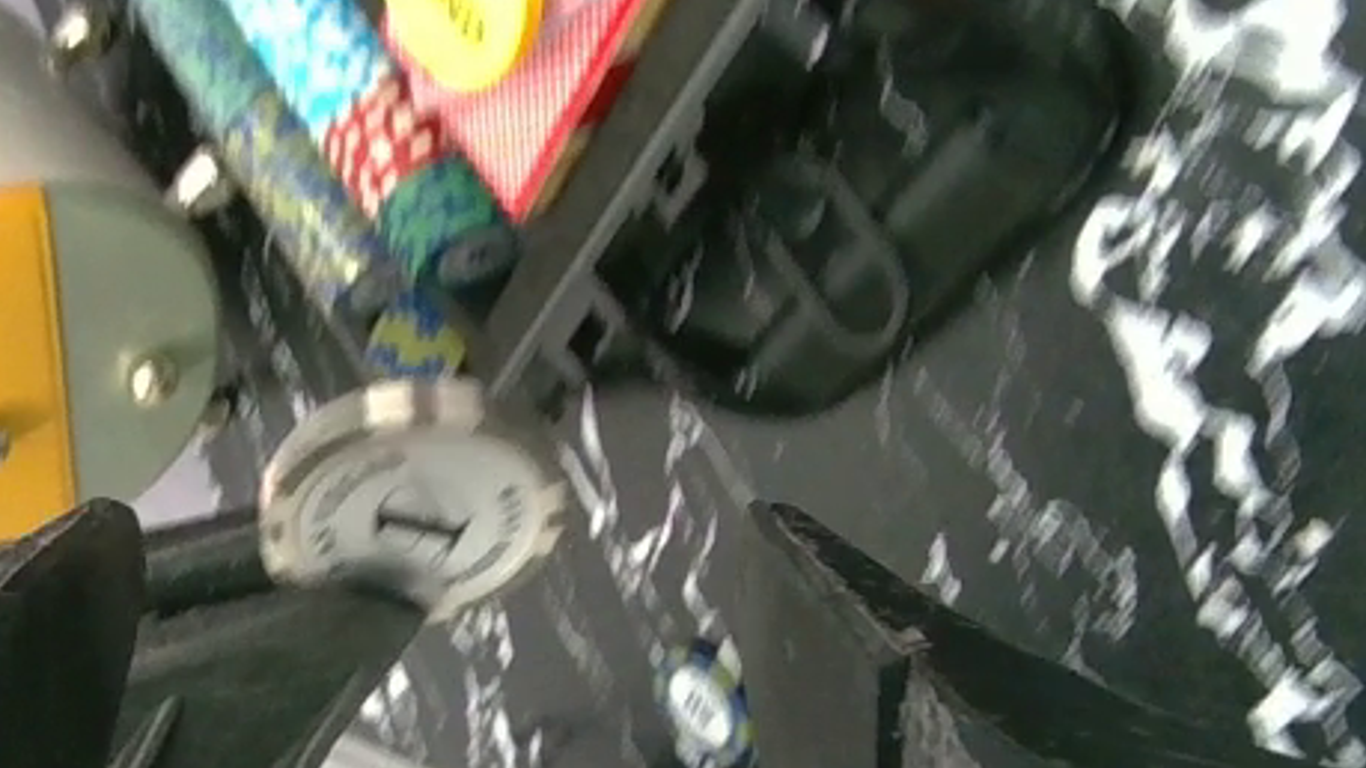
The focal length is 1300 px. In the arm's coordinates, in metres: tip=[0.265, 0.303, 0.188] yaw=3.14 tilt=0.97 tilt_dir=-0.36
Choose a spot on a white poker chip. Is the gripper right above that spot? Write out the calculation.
White poker chip: at (415, 486)
Going straight down, the gripper lands at: (1209, 166)
Gap right in the image ≈ -0.014 m
Gap up in the image ≈ -0.005 m
Image right, in the arm's axes = (cos(yaw), sin(yaw)) = (cos(3.14), sin(3.14)) = (-1.000, 0.002)
Image up, in the arm's axes = (-sin(yaw), cos(yaw)) = (-0.002, -1.000)
Move = gap right × image right + gap up × image up = -0.014 × (-1.000, 0.002) + (-0.005) × (-0.002, -1.000) = (0.014, 0.005) m
Goal = tip + move = (0.265, 0.303) + (0.014, 0.005) = (0.279, 0.308) m
Length of the move = √(0.014² + 0.005²) = 0.015 m
Lined up (within 0.02 m)? 0.015 < 0.02, so yes
